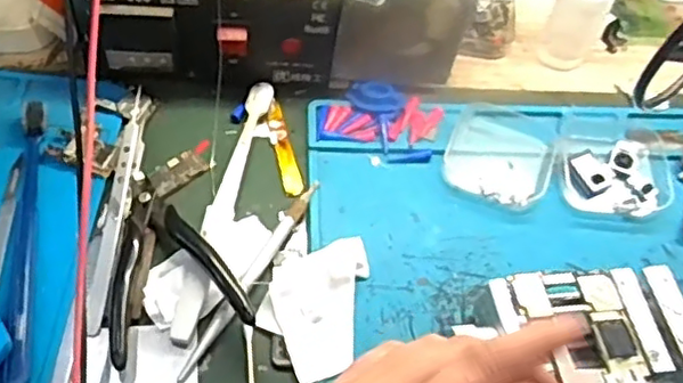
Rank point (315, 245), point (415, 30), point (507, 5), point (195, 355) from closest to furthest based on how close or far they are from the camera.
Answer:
1. point (195, 355)
2. point (315, 245)
3. point (415, 30)
4. point (507, 5)

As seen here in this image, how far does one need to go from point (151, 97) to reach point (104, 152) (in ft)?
0.169

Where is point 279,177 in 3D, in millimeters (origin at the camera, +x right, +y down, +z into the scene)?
(-39, -9, 436)

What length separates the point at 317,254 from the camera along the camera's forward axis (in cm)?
39.1

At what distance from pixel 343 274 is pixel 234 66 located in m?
0.166

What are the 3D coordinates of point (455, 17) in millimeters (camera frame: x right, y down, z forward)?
(68, -106, 443)

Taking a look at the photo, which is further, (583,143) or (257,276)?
(583,143)

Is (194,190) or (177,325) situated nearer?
(177,325)

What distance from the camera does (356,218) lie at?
42.1 centimetres

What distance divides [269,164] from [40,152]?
0.466 feet

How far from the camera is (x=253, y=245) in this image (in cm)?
40.3

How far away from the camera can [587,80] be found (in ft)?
1.677

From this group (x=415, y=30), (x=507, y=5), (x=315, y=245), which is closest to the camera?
(x=315, y=245)

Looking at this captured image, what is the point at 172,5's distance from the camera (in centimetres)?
40.8

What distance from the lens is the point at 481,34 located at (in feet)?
1.704

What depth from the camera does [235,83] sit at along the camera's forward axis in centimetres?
46.6

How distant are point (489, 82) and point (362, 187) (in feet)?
0.444

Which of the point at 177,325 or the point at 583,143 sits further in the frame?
the point at 583,143

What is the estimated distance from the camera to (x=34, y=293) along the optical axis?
0.364 meters

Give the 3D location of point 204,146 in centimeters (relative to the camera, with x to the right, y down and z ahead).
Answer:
(-8.8, -2.9, 44.1)

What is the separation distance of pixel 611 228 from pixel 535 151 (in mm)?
65

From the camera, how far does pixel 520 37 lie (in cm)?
53.1

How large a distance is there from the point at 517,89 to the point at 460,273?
0.156 meters
